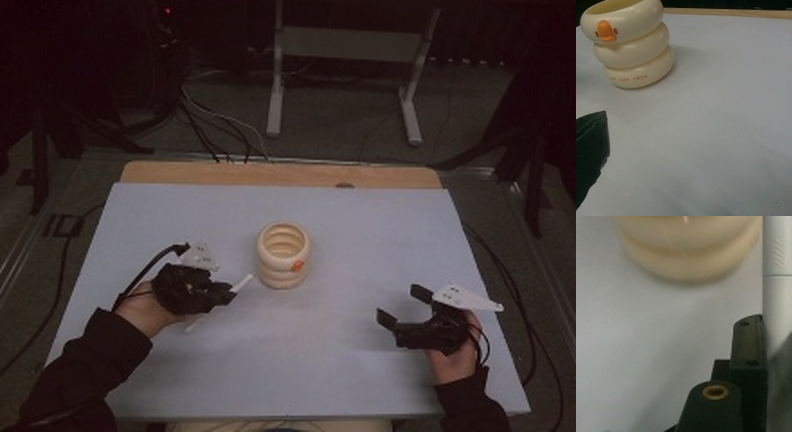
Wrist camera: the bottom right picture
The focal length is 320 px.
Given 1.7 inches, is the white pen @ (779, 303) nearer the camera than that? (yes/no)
No

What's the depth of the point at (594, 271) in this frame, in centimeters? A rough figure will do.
It's about 25 centimeters away.

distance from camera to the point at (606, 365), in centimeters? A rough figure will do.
Its depth is about 22 centimeters.

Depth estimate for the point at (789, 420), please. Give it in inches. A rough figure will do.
Around 3 inches.

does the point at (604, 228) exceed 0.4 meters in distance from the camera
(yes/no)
No

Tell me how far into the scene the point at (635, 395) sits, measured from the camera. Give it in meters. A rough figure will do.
0.21 meters, roughly.

